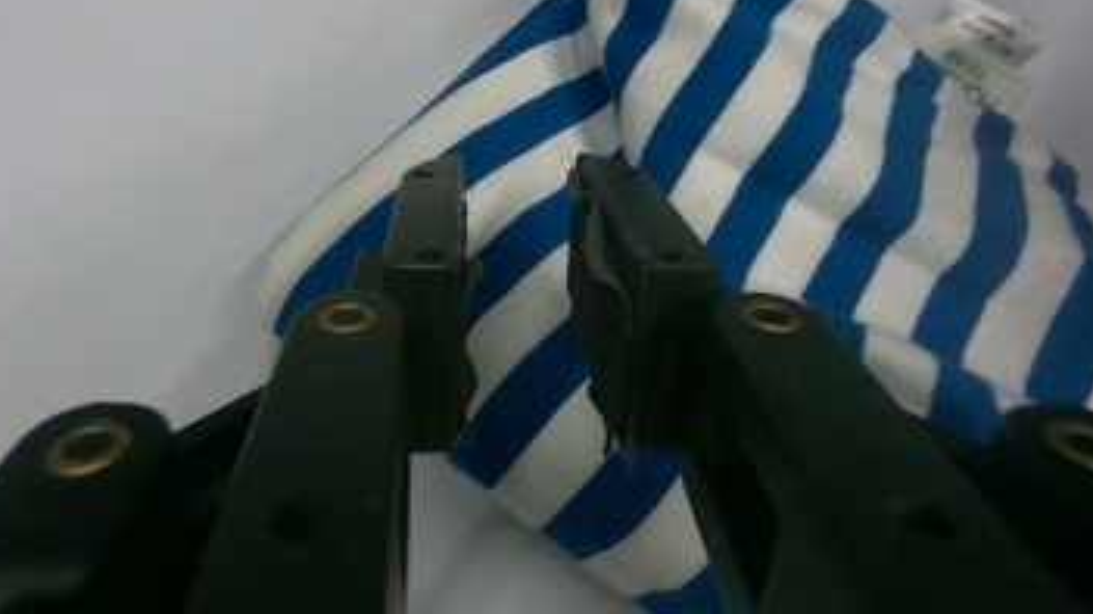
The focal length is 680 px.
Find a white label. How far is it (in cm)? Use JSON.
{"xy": [985, 54], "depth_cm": 16.1}
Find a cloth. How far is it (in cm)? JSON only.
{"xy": [808, 132], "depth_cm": 12.9}
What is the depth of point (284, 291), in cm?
12.3
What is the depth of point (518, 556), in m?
0.12
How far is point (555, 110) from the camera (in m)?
0.13
